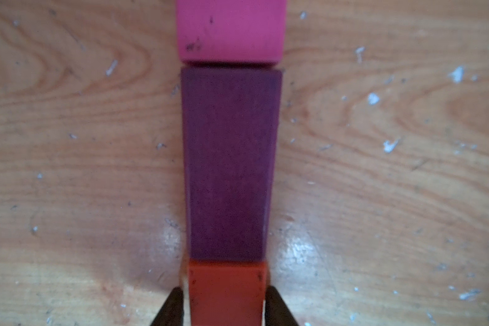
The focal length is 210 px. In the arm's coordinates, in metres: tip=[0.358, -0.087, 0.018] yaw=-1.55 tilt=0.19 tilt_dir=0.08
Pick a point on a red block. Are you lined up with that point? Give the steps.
Red block: pixel (224, 309)
Going straight down, the gripper lands at: (223, 297)
Gap right in the picture ≈ 0.001 m
Gap up in the picture ≈ 0.008 m, ignoring height (the point only appears below the landing spot because of the viewpoint)
Picture right, in the arm's axes = (cos(yaw), sin(yaw)) = (cos(-1.55), sin(-1.55)) = (0.021, -1.000)
Picture up, in the arm's axes = (-sin(yaw), cos(yaw)) = (1.000, 0.021)
Move = gap right × picture right + gap up × picture up = 0.001 × (0.021, -1.000) + 0.008 × (1.000, 0.021) = (0.008, -0.001) m
Target = tip + move = (0.358, -0.087) + (0.008, -0.001) = (0.366, -0.088) m
Length of the move = √(0.008² + (-0.001)²) = 0.008 m
Lined up (within 0.02 m)? 0.008 < 0.02, so yes
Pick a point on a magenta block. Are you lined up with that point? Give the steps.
Magenta block: pixel (230, 28)
Going straight down, the gripper lands at: (223, 297)
Gap right in the picture ≈ 0.003 m
Gap up in the picture ≈ 0.096 m
Picture right, in the arm's axes = (cos(yaw), sin(yaw)) = (cos(-1.55), sin(-1.55)) = (0.021, -1.000)
Picture up, in the arm's axes = (-sin(yaw), cos(yaw)) = (1.000, 0.021)
Move = gap right × picture right + gap up × picture up = 0.003 × (0.021, -1.000) + 0.096 × (1.000, 0.021) = (0.096, -0.001) m
Target = tip + move = (0.358, -0.087) + (0.096, -0.001) = (0.454, -0.088) m
Length of the move = √(0.096² + (-0.001)²) = 0.096 m
Lined up (within 0.02 m)? 0.096 ≥ 0.02, so no
